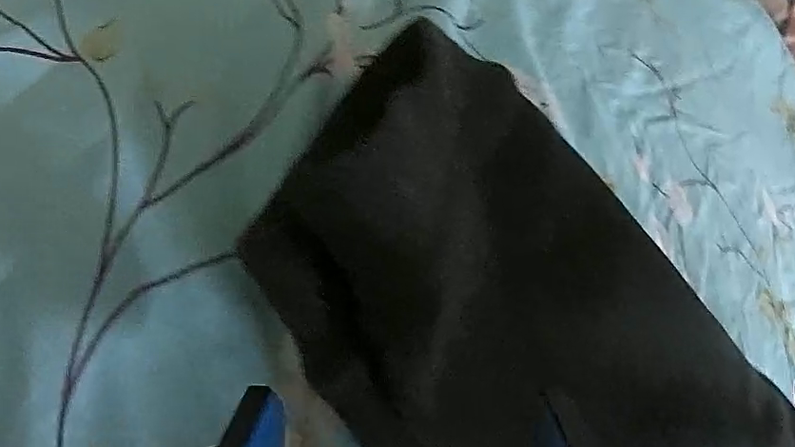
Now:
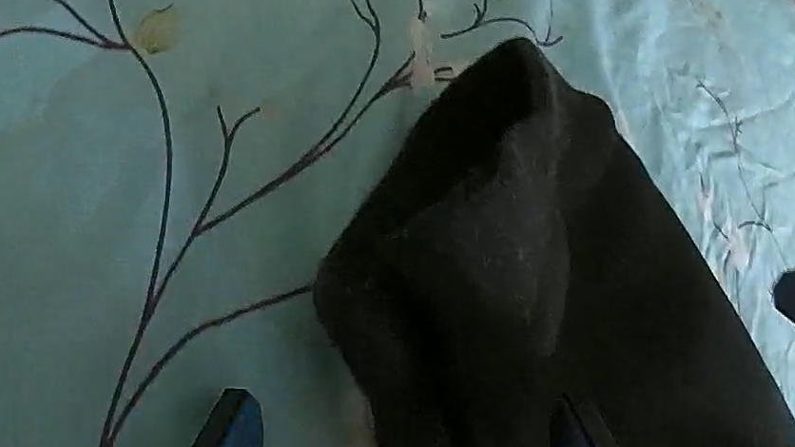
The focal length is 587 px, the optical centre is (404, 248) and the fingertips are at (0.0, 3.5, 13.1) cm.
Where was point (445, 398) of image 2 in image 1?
[366, 335]
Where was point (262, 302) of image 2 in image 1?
[200, 264]
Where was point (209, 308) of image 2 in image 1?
[153, 272]
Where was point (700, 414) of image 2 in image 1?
[641, 356]
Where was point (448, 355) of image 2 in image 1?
[363, 296]
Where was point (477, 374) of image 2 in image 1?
[391, 310]
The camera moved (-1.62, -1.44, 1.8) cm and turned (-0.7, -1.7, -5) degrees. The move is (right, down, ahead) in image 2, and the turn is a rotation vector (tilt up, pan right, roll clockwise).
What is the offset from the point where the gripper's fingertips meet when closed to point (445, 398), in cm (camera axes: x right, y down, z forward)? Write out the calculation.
In image 1: (366, 335)
Lens distortion: small
With the camera's turn undone = (366, 335) rotated by (0.7, 1.7, 5) degrees = (376, 325)
Parallax in y = 325 - 398 = -73 px
Pixels from centre = 325 - 248 = 77 px
Depth = (focal length × move down - pixels from centre × move ahead) / parallax = (587 × (-1.44) - 77 × 1.8) / (-73) = (-845.28 - 138.6) / (-73) = -983.88 / (-73) = 13.5 cm
Right of the camera = (x - centre x) × depth / focal length = (445 - 404) × 13.5 / 587 = 0.9 cm
Down from the camera = (y - centre y) × depth / focal length = (398 - 248) × 13.5 / 587 = 3.4 cm
Offset = (right, down, depth) - fingertips = (0.9, 3.4, 13.5) - (0.0, 3.5, 13.1) = (0.9, -0.1, 0.4) cm
Between the fingers? yes
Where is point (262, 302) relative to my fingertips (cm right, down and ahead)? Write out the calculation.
In image 1: (200, 264)
Lens distortion: small
With the camera's turn undone = (200, 264) rotated by (0.7, 1.7, 5) degrees = (219, 240)
Parallax in y = 240 - 302 = -62 px
Pixels from centre = 240 - 248 = -8 px
Depth = (focal length × move down - pixels from centre × move ahead) / parallax = (587 × (-1.44) - (-8) × 1.8) / (-62) = (-845.28 - (-14.4)) / (-62) = -830.88 / (-62) = 13.4 cm
Right of the camera = (x - centre x) × depth / focal length = (262 - 404) × 13.4 / 587 = -3.2 cm
Down from the camera = (y - centre y) × depth / focal length = (302 - 248) × 13.4 / 587 = 1.2 cm
Offset = (right, down, depth) - fingertips = (-3.2, 1.2, 13.4) - (0.0, 3.5, 13.1) = (-3.2, -2.3, 0.3) cm
Between the fingers? no
